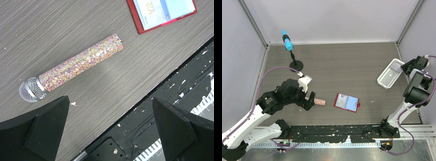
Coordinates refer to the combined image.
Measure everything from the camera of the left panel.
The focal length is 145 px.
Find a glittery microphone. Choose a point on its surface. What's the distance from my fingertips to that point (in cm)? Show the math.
Where the fingertips would meet: at (109, 98), depth ≈ 14.9 cm
Glittery microphone: at (81, 63), depth ≈ 29.3 cm
Ahead = object depth - fingertip depth = 29.3 - 14.9 = 14.4 cm
Right of the fingertips ≈ -6.0 cm
Down from the fingertips ≈ -5.3 cm
Total distance = √(ahead² + right² + down²) = √(14.4² + (-6.0)² + (-5.3)²) = 16.5 cm
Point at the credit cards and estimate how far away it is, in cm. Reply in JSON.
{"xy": [151, 10], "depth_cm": 33.5}
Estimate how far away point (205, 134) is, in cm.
6.5
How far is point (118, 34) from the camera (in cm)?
33.7
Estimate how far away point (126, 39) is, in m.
0.340
